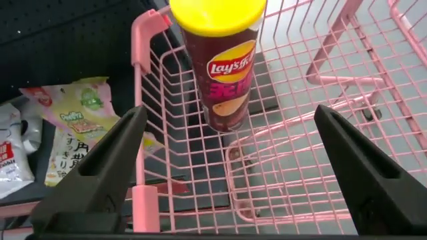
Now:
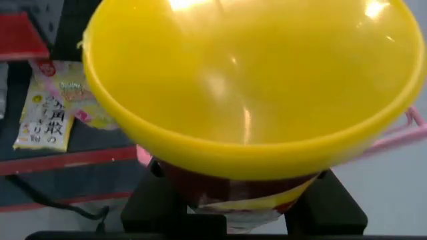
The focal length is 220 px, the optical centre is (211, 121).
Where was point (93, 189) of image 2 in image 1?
hidden
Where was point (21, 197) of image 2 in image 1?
hidden
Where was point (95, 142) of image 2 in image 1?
hidden
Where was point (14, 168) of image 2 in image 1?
hidden
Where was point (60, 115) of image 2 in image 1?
[84, 145]
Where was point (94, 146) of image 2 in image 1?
hidden
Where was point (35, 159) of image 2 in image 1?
hidden
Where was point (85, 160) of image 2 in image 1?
hidden
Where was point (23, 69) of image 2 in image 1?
hidden
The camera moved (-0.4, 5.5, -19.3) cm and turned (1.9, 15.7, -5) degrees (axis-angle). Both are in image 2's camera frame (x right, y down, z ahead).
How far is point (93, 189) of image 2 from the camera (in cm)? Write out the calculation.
In image 1: hidden, so can't triangulate
Estimated depth: about 92.2 cm
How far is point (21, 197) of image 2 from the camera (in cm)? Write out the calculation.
In image 1: hidden, so can't triangulate
Estimated depth: about 90.1 cm
